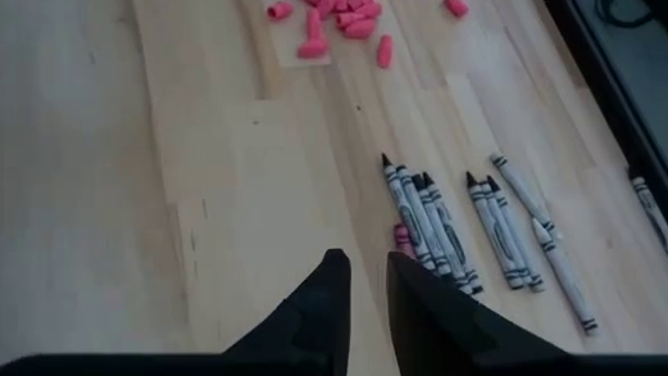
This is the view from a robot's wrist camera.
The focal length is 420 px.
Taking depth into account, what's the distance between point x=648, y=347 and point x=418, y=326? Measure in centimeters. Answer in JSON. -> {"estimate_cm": 33.0}
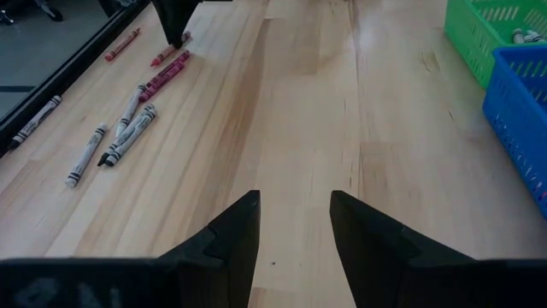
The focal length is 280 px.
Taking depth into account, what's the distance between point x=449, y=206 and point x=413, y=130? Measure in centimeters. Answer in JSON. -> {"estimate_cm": 8.1}
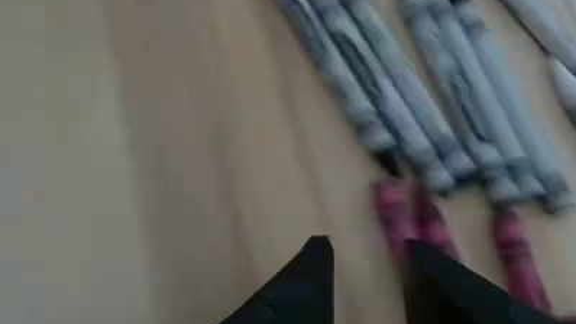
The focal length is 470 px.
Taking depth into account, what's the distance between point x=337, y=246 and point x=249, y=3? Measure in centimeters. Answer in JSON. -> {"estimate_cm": 8.7}
